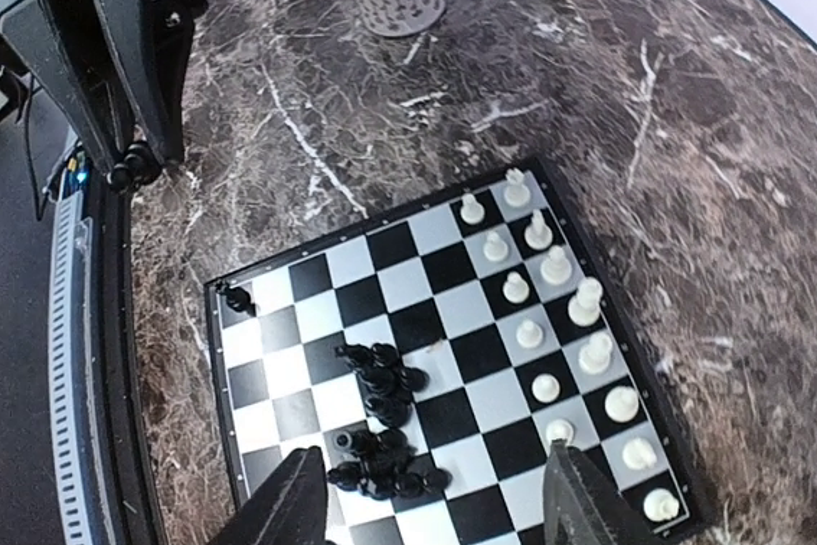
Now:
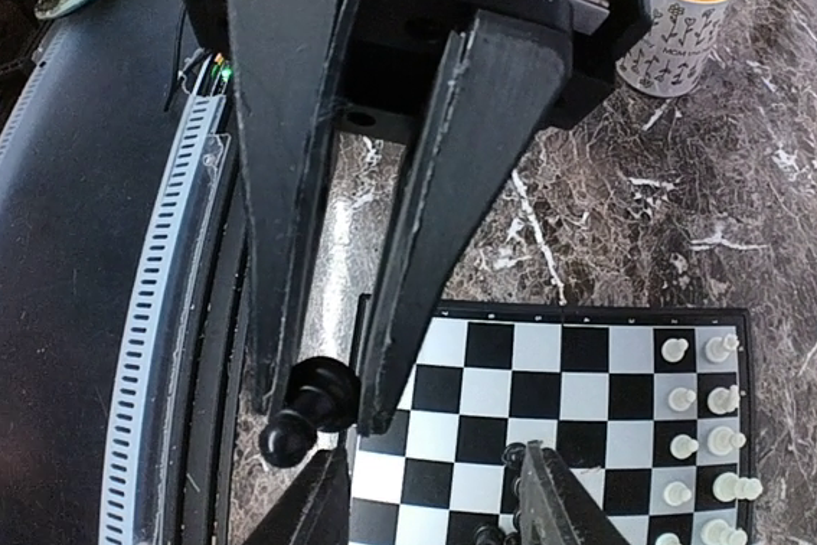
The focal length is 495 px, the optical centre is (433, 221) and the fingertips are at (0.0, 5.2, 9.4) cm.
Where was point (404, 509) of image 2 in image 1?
[284, 446]
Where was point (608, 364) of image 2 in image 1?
[417, 248]
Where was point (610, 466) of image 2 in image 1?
[452, 335]
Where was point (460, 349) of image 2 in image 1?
[287, 290]
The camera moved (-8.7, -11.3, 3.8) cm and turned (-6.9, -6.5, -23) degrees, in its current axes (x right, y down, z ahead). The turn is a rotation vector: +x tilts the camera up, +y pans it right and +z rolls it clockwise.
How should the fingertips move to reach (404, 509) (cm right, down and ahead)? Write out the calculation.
In image 1: (284, 446)
Lens distortion: too large to triangulate
Depth ≈ 27.6 cm
Right of the camera ≈ -1.8 cm
Down from the camera ≈ 18.2 cm
From the fingertips = (right, down, depth) − fingertips = (-1.8, 18.2, 27.6) − (0.0, 5.2, 9.4) = (-1.8, 13.0, 18.2) cm
Is that point where the fingertips would close? no
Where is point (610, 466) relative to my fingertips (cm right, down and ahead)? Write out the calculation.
In image 1: (452, 335)
Lens distortion: too large to triangulate
Depth ≈ 27.2 cm
Right of the camera ≈ 11.1 cm
Down from the camera ≈ 15.4 cm
From the fingertips = (right, down, depth) − fingertips = (11.1, 15.4, 27.2) − (0.0, 5.2, 9.4) = (11.1, 10.2, 17.8) cm
Is that point where the fingertips would close? no
